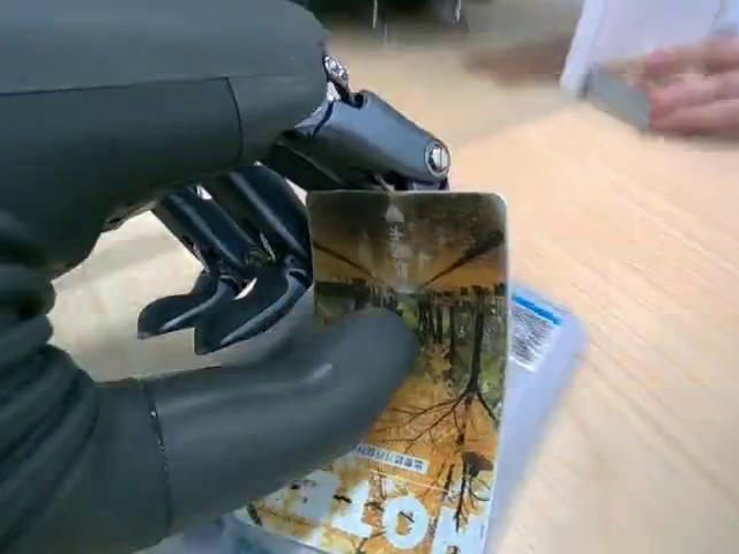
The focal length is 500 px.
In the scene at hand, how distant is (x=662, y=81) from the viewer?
0.992 ft

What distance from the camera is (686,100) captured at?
0.954 feet

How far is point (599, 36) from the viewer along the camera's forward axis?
317 mm

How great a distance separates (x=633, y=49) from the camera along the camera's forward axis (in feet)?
1.110

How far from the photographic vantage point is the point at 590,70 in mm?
332

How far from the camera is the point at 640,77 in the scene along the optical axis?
30.9 centimetres

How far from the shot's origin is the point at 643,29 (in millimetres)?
332

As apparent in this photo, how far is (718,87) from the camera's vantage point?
285 mm

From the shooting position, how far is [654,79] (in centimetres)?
30.5
